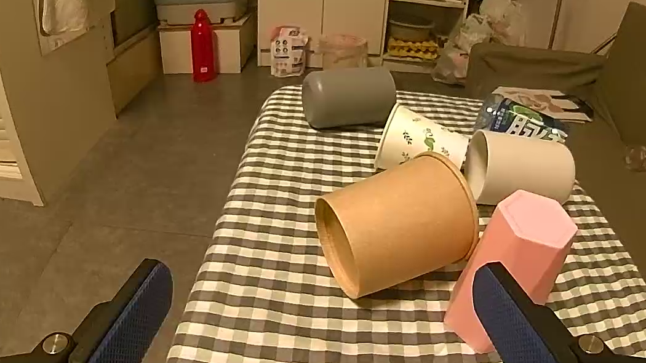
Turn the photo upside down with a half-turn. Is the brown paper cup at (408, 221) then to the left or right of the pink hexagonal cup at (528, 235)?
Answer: right
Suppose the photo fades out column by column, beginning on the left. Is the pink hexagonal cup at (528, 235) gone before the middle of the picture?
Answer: no
